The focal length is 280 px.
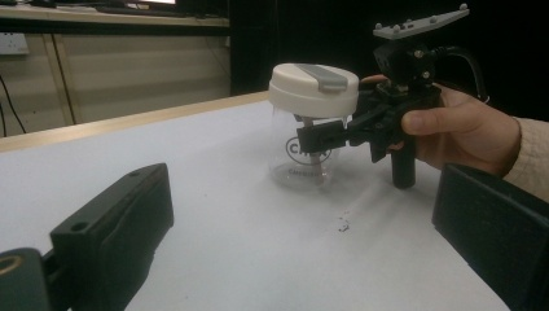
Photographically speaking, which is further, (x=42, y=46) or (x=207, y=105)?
(x=42, y=46)

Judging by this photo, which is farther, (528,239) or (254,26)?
(254,26)

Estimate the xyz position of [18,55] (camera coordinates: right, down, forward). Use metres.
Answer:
(-0.983, -0.387, 1.074)

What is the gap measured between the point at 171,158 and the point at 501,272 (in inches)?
12.26

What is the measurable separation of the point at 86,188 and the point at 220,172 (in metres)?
0.127

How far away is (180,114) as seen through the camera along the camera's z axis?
0.499 metres

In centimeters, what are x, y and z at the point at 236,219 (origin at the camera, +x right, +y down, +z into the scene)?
(-3.3, 5.5, 24.4)

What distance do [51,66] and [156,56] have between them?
474 millimetres

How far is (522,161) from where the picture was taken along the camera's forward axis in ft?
0.767

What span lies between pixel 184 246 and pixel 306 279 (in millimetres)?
93

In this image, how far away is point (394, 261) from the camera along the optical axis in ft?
0.713

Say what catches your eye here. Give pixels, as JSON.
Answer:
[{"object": "clear plastic jar", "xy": [304, 156]}]

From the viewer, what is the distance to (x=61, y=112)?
4.123 ft

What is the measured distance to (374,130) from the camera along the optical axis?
0.226m

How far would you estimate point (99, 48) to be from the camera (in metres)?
1.281

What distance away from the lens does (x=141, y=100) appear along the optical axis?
1532mm

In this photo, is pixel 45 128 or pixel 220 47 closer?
pixel 45 128

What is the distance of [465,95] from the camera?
0.253 metres
